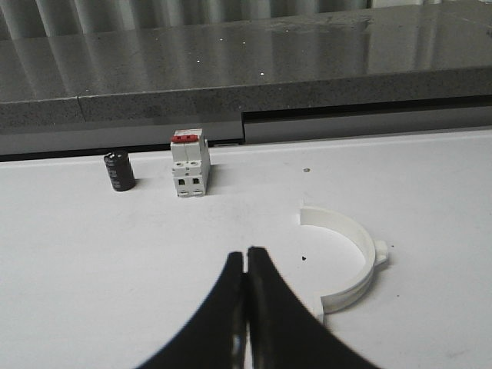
[INFO] the white breaker at (188, 144) lateral side relative to the gripper: Left
[INFO] the black cylinder at (117, 161) forward offset from the fingertips along the gripper's pointing direction: 35.3 cm
[INFO] sideways offset of the black cylinder at (117, 161) from fingertips: Left 16.4 cm
